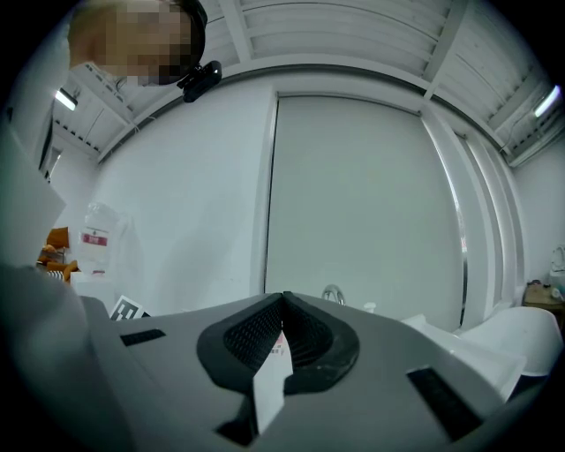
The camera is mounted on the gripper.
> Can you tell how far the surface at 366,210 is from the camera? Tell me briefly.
Estimated at 62.8cm.
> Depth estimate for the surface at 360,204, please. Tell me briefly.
63.9cm or so.
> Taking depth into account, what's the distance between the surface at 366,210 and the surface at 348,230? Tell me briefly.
It's about 15.8cm.
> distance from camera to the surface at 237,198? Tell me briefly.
The surface at 237,198 sits about 55.1cm away.
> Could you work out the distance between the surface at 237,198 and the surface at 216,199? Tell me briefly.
Around 10.8cm.
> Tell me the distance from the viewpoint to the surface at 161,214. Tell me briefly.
It's 58.8cm away.
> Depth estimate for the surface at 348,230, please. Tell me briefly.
Maybe 61.5cm.
